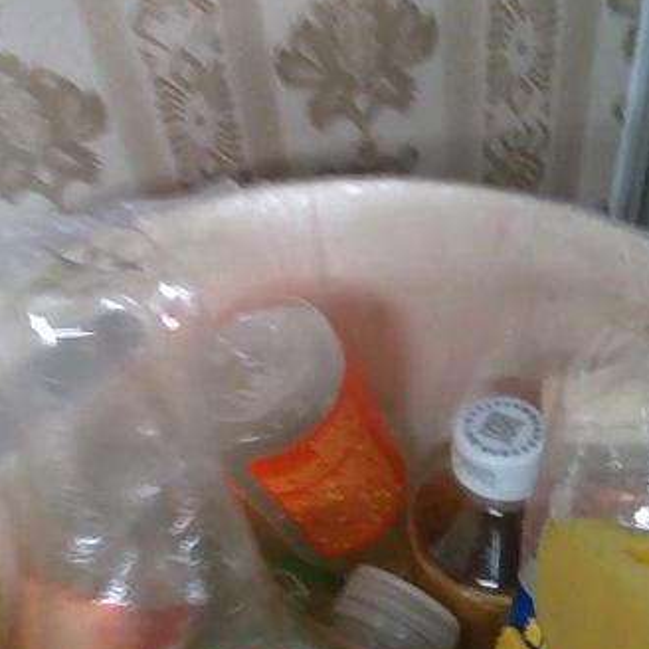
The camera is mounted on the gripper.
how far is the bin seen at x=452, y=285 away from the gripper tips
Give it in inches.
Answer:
7.8 inches.
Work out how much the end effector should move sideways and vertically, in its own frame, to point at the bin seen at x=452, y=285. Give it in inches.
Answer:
Right: 2.8 inches, then down: 2.1 inches.
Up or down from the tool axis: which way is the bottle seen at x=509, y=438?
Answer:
Down.
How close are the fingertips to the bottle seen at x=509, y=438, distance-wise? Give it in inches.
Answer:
6.4 inches.
